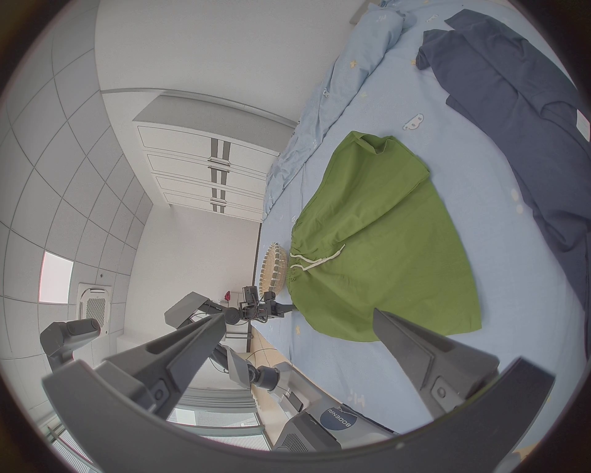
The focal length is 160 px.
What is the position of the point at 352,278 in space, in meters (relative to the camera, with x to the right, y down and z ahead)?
(0.124, 0.089, 0.325)

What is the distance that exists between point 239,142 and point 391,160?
4.545 ft

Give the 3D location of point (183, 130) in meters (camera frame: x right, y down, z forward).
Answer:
(-0.987, -0.948, 1.073)

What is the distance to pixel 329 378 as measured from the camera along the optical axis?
0.309m

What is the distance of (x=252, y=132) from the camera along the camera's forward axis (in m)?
1.333

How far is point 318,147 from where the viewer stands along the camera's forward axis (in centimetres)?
65.9

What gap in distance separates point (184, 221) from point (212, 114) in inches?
106.91

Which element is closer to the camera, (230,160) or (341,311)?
(341,311)

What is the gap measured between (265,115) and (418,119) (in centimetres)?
171.2

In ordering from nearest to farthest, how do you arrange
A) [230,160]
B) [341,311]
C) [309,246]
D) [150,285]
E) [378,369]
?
[378,369], [341,311], [309,246], [230,160], [150,285]

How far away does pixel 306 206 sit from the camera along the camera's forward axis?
615mm

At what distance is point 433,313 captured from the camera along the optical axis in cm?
16.1

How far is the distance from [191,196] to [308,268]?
2.331 metres

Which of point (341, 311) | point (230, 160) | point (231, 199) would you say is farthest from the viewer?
point (231, 199)

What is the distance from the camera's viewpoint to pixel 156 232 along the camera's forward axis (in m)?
2.869

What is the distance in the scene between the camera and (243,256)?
11.194ft

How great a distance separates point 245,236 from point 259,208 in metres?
1.363

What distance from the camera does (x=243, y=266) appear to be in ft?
11.028

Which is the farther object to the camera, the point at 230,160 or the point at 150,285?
the point at 150,285

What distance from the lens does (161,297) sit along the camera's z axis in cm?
261.4

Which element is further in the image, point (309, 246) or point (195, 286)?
point (195, 286)

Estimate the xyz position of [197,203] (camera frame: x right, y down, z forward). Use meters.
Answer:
(-1.516, -0.522, 2.212)
